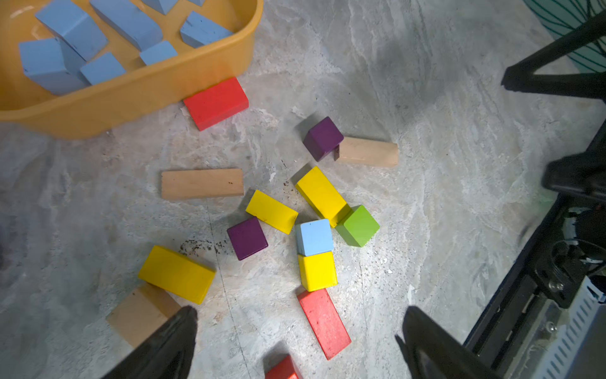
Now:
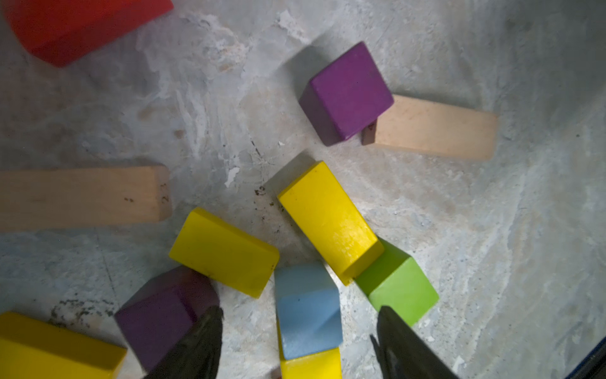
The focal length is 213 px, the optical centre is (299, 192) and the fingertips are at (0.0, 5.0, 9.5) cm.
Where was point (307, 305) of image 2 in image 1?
[314, 227]
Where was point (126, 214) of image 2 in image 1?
[229, 189]
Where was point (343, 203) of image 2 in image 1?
[328, 185]
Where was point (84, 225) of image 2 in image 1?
[210, 194]
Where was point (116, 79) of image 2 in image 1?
[222, 135]
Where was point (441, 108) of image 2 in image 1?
[368, 141]
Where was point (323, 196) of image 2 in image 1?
[318, 181]
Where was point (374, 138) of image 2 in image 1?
[339, 155]
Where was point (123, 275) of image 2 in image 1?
[217, 227]
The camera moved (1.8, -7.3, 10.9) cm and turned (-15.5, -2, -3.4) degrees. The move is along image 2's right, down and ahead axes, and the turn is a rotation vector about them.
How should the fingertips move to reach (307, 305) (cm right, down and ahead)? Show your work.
Same point in image 1: (314, 227)
Lens distortion: small
Corrected for the turn = (314, 227) rotated by (15.5, 2, 3.4) degrees = (321, 170)
Shift in y = 170 - 305 = -135 px
Pixels from centre = 170 - 192 = -22 px
Depth = (focal length * move down - pixels from centre * move ahead) / shift = (213 * (-7.3) - (-22) * 10.9) / (-135) = (-1554.9 - (-239.8)) / (-135) = -1315.1 / (-135) = 9.7 cm
Right of the camera ≈ 0.4 cm
Down from the camera ≈ 4.8 cm
From the fingertips = (right, down, depth) - fingertips = (0.4, 4.8, 9.7) - (0.0, 5.0, 9.5) = (0.4, -0.2, 0.2) cm
If I closed now, would that point be between the fingertips? yes
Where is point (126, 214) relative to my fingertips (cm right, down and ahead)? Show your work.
Same point in image 1: (229, 189)
Lens distortion: small
Corrected for the turn = (229, 189) rotated by (15.5, 2, 3.4) degrees = (236, 126)
Shift in x = 236 - 126 = 110 px
Pixels from centre = 236 - 299 = -63 px
Depth = (focal length * move right - pixels from centre * move ahead) / shift = (213 * 1.8 - (-63) * 10.9) / 110 = (383.4 - (-686.7)) / 110 = 1070.1 / 110 = 9.7 cm
Right of the camera = (x - centre x) * depth / focal length = (126 - 299) * 9.7 / 213 = -7.9 cm
Down from the camera = (y - centre y) * depth / focal length = (214 - 192) * 9.7 / 213 = 1.0 cm
From the fingertips = (right, down, depth) - fingertips = (-7.9, 1.0, 9.7) - (0.0, 5.0, 9.5) = (-7.9, -4.0, 0.2) cm
If I closed now, would that point be between the fingertips? no
